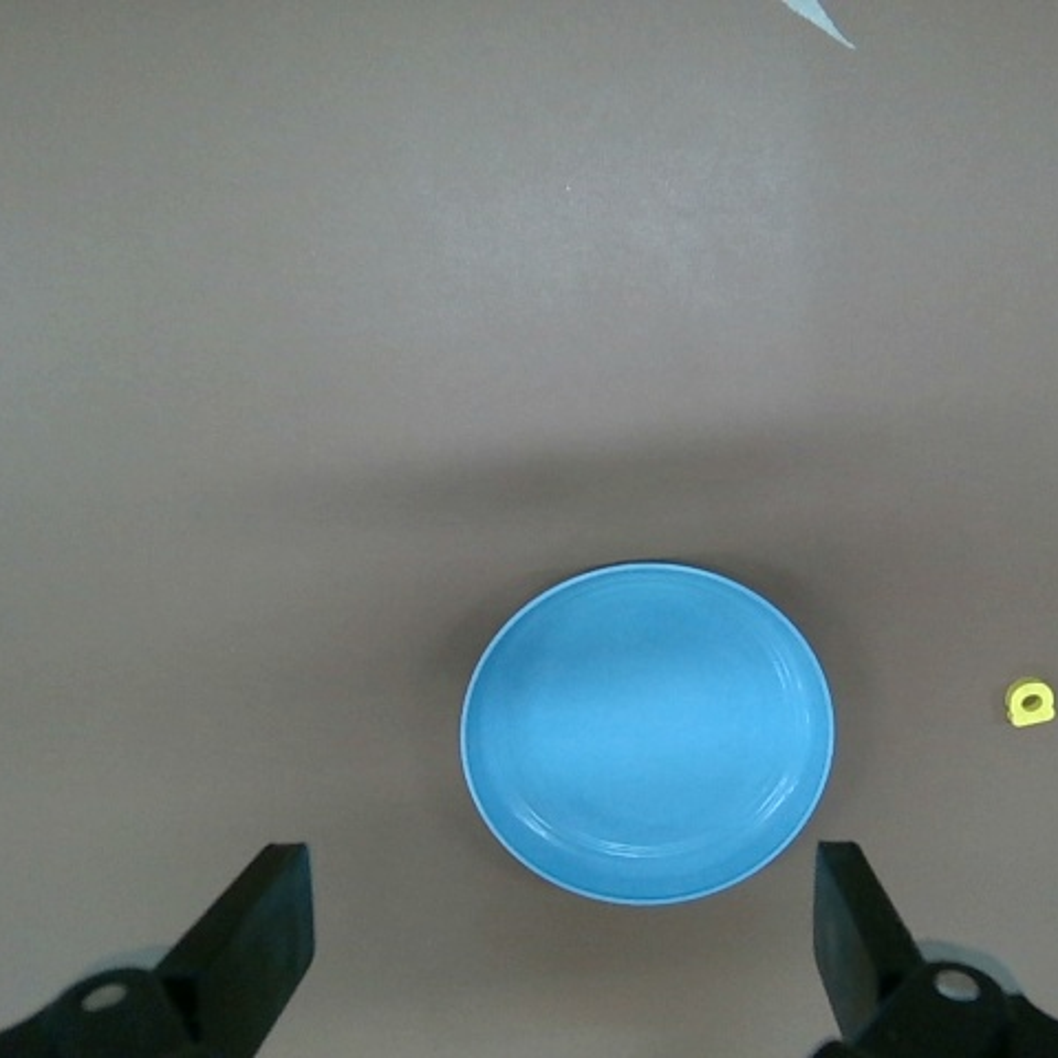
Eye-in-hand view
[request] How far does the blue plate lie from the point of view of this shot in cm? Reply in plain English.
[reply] 46.9 centimeters or so.
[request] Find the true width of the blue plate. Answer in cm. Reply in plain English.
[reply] My estimate is 19.5 centimeters.
